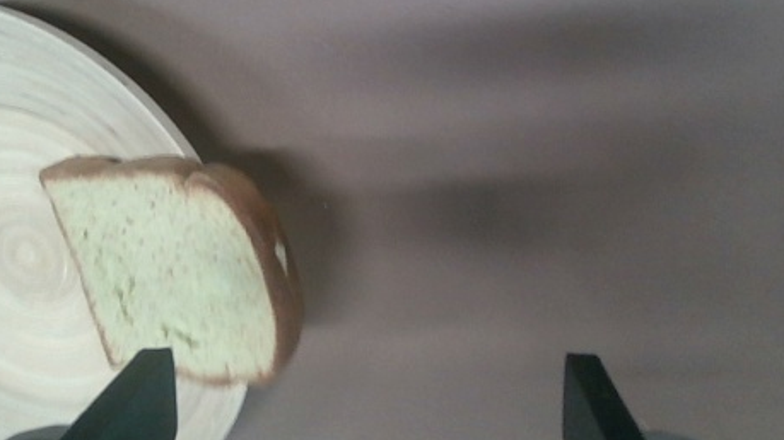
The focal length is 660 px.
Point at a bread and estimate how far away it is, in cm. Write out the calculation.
Position in the image: (178, 244)
Opposite edges: (143, 159), (228, 383)
Size in pixels = √((228 − 143)² + (383 − 159)²) = 240 px
True size ≈ 11.3 cm
Depth = focal length × true size ÷ size in pixels = 660 × 11.3 ÷ 240 = 31.1 cm
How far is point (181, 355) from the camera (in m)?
0.325
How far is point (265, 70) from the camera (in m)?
0.330
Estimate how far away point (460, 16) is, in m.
0.304
